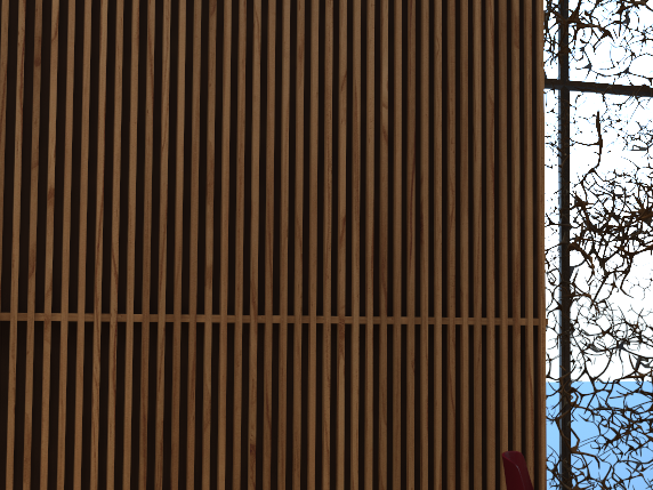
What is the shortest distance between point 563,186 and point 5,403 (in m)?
3.46

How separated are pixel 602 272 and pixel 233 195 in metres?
2.54

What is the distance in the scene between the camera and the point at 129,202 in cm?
486

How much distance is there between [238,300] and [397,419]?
1.06 metres

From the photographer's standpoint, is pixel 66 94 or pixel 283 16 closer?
pixel 66 94

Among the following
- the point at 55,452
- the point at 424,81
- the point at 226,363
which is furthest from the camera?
the point at 424,81

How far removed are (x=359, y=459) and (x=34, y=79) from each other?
2.52 metres

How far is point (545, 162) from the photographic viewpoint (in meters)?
6.28

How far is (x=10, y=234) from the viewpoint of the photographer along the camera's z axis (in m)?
4.69

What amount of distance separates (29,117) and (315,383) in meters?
1.94

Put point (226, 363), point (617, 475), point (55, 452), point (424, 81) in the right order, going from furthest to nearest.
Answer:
point (617, 475) > point (424, 81) > point (226, 363) > point (55, 452)

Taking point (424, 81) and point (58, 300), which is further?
point (424, 81)

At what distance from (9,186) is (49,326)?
690mm

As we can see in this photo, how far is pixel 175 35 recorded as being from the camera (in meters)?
5.04

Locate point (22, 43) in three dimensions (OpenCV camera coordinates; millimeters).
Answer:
(-1447, -958, 4706)

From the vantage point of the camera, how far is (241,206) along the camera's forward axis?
507 centimetres

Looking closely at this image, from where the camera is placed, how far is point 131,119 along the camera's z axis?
4883 mm

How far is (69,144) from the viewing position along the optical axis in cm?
476

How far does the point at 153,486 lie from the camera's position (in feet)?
16.0

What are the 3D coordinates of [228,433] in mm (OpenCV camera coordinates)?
(-488, 941, 5035)

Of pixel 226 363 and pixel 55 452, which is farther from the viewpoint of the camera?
pixel 226 363

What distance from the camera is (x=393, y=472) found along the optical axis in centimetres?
532

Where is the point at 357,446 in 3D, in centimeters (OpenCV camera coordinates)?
(16, 103, 523)
